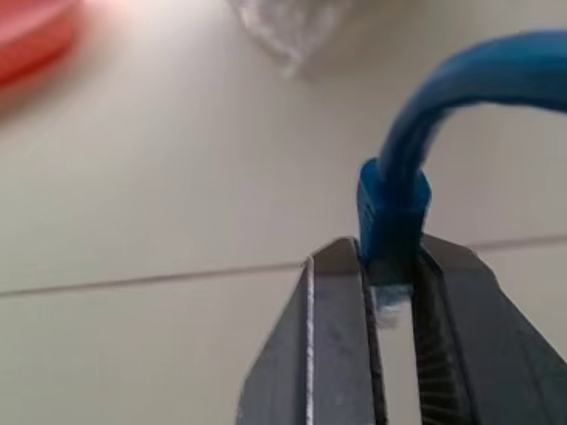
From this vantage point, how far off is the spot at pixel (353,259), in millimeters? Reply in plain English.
Measured from the camera, the spot at pixel (353,259) is 84 millimeters away.
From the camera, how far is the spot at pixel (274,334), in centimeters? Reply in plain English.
Relative to the camera, the spot at pixel (274,334) sits at a depth of 7.1 centimeters.
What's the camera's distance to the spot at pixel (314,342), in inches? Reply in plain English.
The range from the camera to the spot at pixel (314,342) is 2.7 inches.
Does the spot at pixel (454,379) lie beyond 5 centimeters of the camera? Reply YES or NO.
YES
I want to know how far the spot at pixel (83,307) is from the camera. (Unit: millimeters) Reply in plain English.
The spot at pixel (83,307) is at a depth of 267 millimeters.
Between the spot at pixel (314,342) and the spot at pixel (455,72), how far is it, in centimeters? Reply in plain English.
The segment joining the spot at pixel (455,72) and the spot at pixel (314,342) has a length of 3.3 centimeters.
